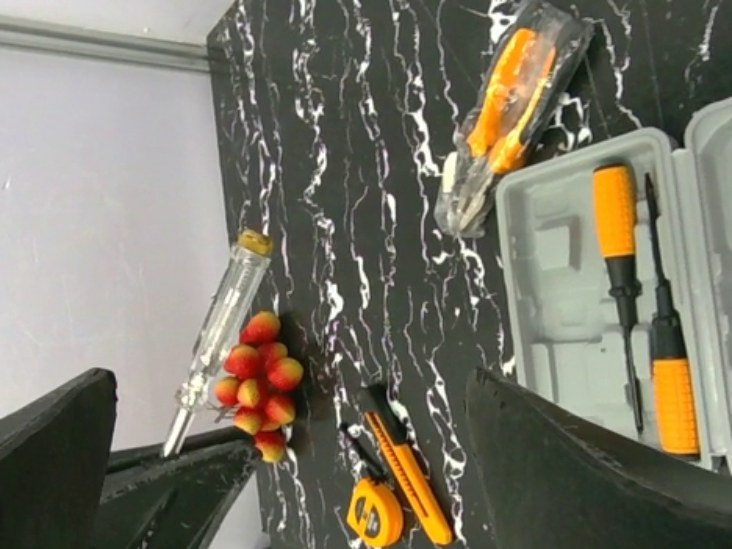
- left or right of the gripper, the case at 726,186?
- right
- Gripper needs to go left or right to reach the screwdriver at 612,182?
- right
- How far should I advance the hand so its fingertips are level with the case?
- 17.5 cm
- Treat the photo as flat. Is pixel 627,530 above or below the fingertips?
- below
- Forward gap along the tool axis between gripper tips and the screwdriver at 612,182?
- 20.9 cm
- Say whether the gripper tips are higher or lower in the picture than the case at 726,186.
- lower
